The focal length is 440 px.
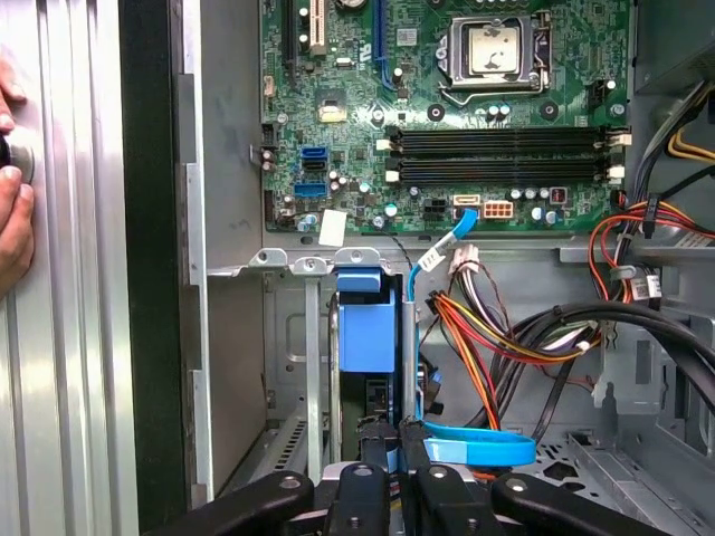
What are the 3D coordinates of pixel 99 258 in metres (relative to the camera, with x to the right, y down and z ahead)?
(-0.205, -0.012, 0.350)

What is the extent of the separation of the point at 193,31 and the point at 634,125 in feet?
0.958

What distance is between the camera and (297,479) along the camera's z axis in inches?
4.32

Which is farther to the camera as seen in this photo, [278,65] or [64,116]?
[64,116]

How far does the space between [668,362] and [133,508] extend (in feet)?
1.401

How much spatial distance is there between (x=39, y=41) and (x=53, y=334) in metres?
0.230

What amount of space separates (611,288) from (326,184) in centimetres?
20.5

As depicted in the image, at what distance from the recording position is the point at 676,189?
0.994 feet

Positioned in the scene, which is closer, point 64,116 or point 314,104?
point 314,104

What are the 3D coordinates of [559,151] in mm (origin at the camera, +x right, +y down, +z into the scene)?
(136, -82, 296)

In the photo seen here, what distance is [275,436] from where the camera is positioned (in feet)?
1.003

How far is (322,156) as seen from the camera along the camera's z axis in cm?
30.6

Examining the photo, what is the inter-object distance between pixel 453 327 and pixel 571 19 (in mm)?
225

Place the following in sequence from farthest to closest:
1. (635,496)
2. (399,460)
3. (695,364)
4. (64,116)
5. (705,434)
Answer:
(64,116) → (705,434) → (635,496) → (695,364) → (399,460)

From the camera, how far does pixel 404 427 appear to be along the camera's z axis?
0.532 feet

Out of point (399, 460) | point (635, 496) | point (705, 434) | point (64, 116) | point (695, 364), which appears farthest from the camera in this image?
point (64, 116)

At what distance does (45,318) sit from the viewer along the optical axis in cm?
35.5

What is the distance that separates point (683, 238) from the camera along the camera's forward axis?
0.262m

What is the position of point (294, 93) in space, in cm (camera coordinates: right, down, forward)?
(-4.5, -12.8, 31.2)

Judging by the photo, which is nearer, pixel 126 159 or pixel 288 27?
pixel 126 159

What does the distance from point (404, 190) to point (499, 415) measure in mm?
159

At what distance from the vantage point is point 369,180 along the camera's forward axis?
31.2 cm

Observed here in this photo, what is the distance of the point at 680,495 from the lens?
0.245 m
